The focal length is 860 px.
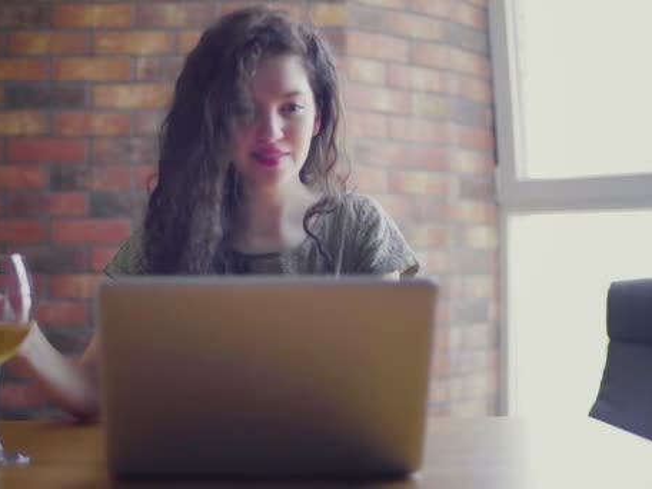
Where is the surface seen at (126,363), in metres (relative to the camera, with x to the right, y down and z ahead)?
(-0.16, 0.09, 0.67)

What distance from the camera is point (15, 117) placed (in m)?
2.46

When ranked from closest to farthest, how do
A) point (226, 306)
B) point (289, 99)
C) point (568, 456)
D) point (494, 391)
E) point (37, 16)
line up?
1. point (226, 306)
2. point (568, 456)
3. point (289, 99)
4. point (37, 16)
5. point (494, 391)

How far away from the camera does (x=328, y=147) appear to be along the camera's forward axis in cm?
181

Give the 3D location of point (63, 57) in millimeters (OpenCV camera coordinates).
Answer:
(-762, -542, 2461)

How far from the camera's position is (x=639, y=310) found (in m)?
1.44

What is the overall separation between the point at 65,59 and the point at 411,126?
3.51ft

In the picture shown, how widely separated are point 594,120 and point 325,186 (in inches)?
56.0

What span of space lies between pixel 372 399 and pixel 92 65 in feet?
6.59

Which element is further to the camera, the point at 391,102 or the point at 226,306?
the point at 391,102

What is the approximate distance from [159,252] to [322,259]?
0.32 metres

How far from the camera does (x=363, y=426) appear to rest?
71 cm

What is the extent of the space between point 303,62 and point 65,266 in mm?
1111

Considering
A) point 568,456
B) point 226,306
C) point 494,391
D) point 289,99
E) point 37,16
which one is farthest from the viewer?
point 494,391

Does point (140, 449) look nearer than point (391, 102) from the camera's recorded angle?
Yes

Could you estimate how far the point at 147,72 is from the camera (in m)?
2.45

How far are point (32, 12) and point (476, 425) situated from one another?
193 cm

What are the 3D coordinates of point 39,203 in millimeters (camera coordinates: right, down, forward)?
(-829, -118, 2448)

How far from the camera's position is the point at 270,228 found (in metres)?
1.71

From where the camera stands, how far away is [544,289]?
2983 mm

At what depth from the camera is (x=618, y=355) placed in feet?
4.82

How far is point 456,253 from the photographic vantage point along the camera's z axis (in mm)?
2831

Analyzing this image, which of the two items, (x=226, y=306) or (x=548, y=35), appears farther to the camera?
(x=548, y=35)
